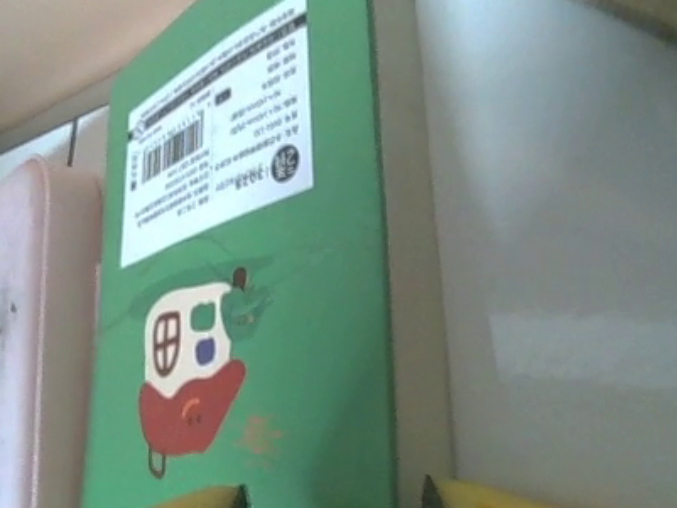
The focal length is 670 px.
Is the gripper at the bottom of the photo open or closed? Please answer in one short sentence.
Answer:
The gripper is open.
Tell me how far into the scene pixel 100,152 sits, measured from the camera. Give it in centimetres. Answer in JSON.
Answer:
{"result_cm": 20.9}
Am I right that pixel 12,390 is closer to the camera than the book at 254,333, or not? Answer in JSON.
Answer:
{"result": false}
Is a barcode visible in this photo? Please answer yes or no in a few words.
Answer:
Yes, a barcode is visible.
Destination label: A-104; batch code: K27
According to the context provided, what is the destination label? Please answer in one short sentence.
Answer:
The destination label is A-104.
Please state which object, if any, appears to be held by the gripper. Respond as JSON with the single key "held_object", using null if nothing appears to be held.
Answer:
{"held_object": null}
